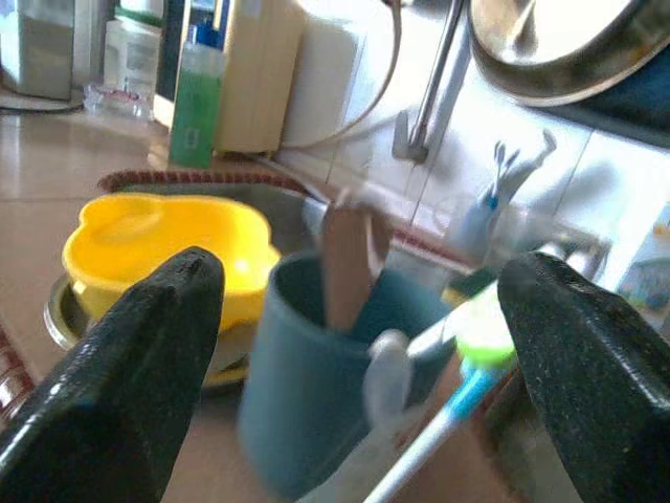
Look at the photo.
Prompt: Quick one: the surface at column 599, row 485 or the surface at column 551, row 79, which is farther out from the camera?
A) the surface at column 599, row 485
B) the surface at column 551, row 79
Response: B

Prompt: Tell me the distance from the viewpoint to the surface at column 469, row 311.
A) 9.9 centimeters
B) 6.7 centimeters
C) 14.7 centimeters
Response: C

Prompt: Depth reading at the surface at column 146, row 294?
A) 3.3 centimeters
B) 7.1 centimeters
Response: B

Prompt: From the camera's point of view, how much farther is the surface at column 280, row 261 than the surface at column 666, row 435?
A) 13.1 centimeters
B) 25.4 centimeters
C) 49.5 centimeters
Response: A

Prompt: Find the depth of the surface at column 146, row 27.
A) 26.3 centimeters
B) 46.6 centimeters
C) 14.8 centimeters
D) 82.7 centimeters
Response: D

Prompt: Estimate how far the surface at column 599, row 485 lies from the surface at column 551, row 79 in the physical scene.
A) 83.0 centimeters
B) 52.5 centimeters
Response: B

